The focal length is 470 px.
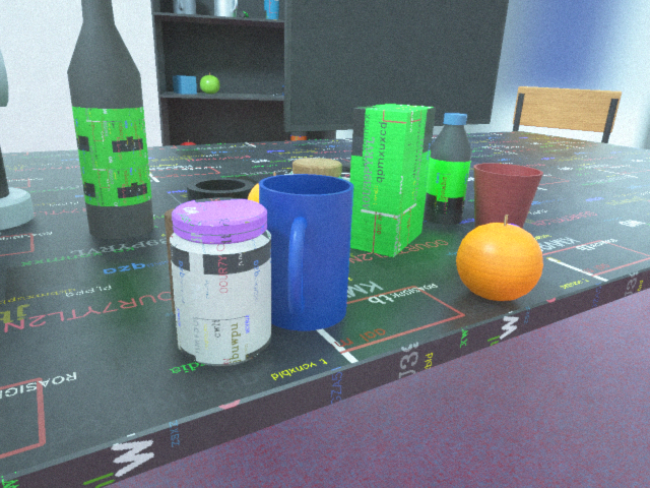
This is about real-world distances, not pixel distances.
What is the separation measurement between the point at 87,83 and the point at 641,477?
1.40m

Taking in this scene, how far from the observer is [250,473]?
3.619 ft

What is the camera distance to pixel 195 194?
70.3cm

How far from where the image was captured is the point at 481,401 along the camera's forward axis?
4.530 feet

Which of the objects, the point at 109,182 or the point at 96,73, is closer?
the point at 96,73

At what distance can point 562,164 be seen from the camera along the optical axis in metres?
1.19

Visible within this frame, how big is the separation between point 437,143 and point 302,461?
2.790 feet

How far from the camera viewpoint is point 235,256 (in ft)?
0.99

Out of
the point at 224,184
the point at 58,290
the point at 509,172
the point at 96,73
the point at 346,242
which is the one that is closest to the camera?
the point at 346,242

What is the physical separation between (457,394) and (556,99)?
1.48m

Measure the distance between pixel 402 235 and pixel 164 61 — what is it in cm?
158.9

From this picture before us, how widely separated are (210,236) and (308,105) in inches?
23.97

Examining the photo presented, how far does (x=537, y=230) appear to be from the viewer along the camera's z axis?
26.11 inches

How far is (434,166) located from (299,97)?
12.13 inches

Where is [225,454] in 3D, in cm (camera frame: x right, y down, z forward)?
(-24.1, 51.2, 115.2)

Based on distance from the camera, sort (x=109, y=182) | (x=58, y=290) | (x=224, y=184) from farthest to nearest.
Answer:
(x=224, y=184) > (x=109, y=182) > (x=58, y=290)

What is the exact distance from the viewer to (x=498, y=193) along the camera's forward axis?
1.999 ft

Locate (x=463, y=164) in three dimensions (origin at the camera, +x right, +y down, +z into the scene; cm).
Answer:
(18.8, -10.8, 64.4)

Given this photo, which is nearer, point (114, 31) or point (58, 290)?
point (58, 290)

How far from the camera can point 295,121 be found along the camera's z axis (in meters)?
0.85

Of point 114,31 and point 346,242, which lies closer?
point 346,242

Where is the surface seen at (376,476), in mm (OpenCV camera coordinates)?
(120, 543, 1109)

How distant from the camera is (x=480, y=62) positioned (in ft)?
3.51
